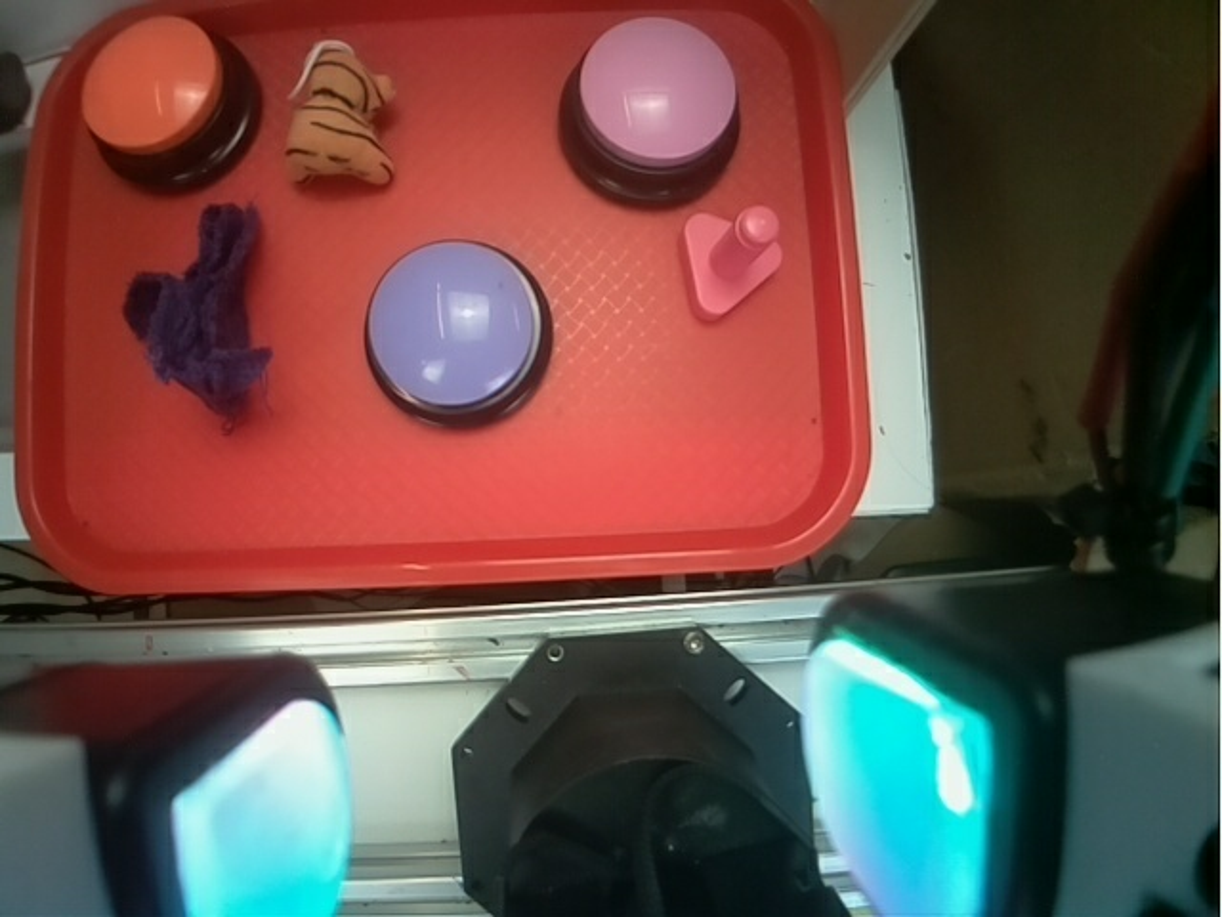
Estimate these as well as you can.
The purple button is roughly 8cm across.
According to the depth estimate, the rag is 25cm from the camera.
